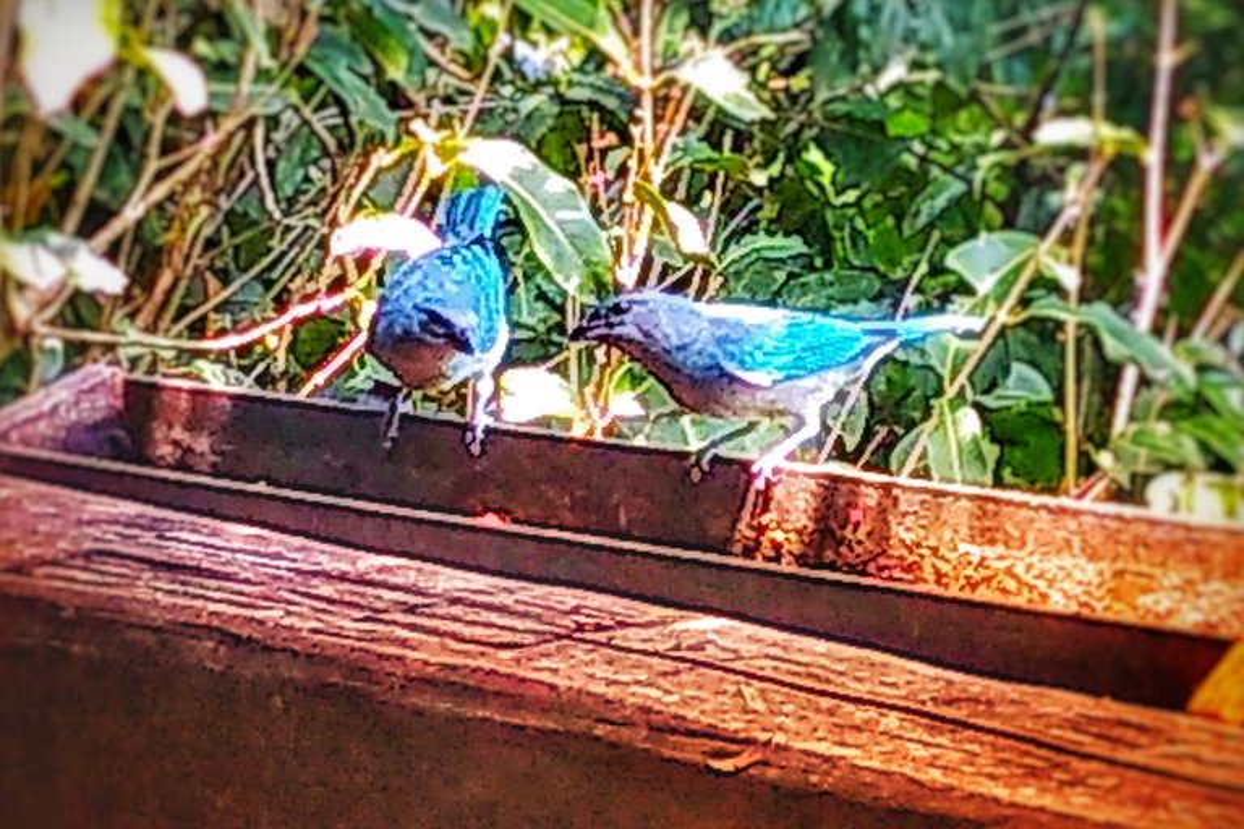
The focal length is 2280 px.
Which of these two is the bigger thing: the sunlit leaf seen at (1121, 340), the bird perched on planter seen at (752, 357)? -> the bird perched on planter
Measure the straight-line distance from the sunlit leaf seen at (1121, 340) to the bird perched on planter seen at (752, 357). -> 0.149 m
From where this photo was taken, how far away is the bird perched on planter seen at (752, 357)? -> 0.934 m
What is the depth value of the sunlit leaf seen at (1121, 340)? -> 0.884 m
